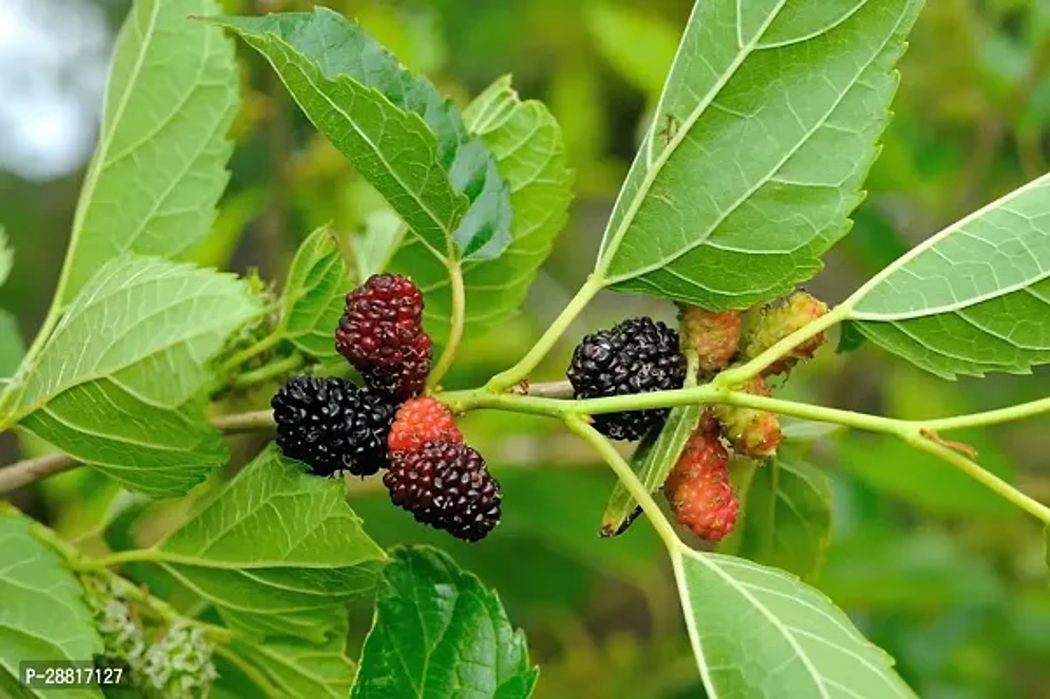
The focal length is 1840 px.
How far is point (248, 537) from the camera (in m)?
0.298
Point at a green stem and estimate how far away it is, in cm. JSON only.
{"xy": [781, 348], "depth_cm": 28.6}
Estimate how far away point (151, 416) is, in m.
0.265
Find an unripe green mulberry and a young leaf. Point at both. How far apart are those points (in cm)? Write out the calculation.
Unripe green mulberry: pixel (781, 329), depth ≈ 29.1 cm
Young leaf: pixel (390, 130), depth ≈ 27.7 cm
Offset in the image plane ≈ 6.8 cm
Depth offset = 29.1 - 27.7 = 1.4 cm
Distance = √(offset in the image plane² + depth offset²) = √(6.8² + 1.4²) = 6.9 cm
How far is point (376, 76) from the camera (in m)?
0.284
